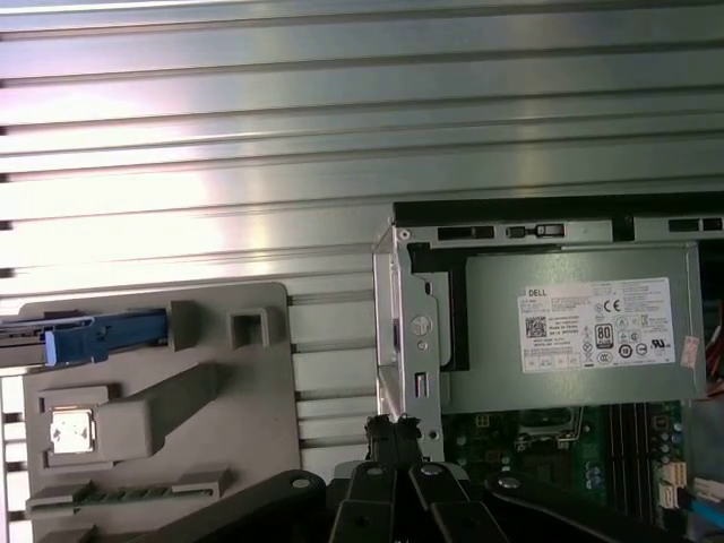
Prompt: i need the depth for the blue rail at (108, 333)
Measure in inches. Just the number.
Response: 9.7

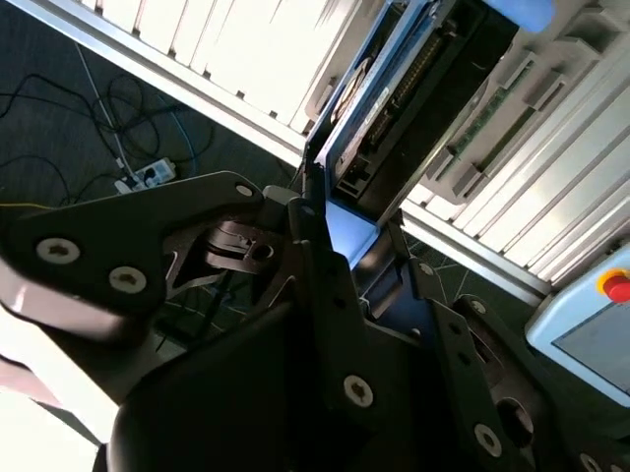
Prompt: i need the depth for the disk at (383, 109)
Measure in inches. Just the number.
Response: 5.0

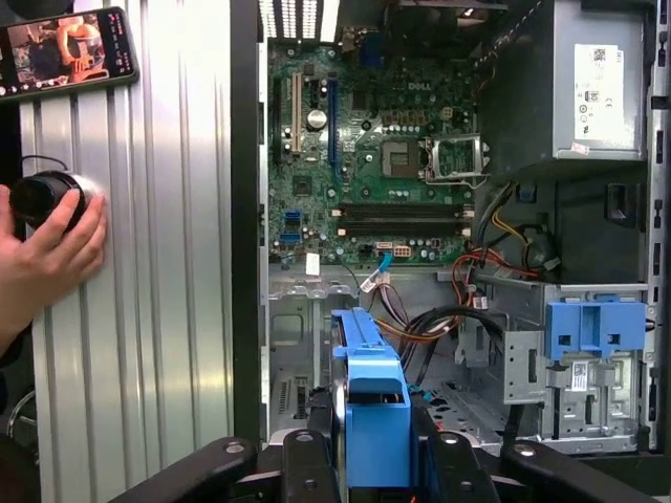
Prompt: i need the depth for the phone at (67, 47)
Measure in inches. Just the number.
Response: 17.5

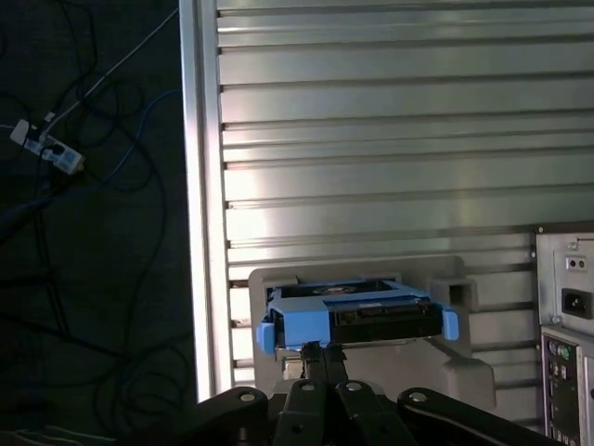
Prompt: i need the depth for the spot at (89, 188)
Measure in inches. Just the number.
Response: 45.7

